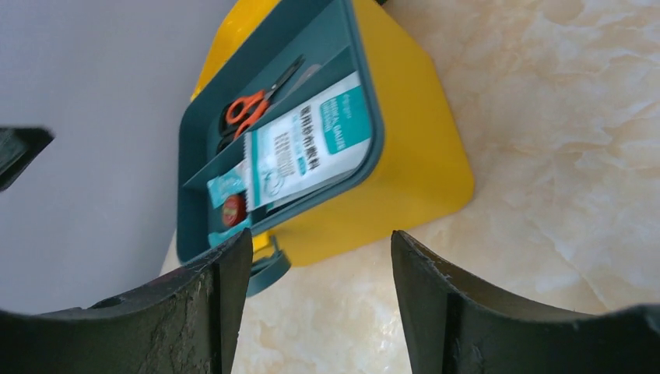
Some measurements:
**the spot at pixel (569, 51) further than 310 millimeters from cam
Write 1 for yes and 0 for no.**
0

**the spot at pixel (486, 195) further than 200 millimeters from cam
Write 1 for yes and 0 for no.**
1

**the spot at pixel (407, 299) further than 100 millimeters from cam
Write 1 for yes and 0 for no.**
1

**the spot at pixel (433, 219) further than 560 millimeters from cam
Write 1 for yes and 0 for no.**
0

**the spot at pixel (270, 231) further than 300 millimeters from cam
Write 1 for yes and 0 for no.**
0

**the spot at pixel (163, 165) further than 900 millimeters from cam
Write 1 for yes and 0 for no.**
0

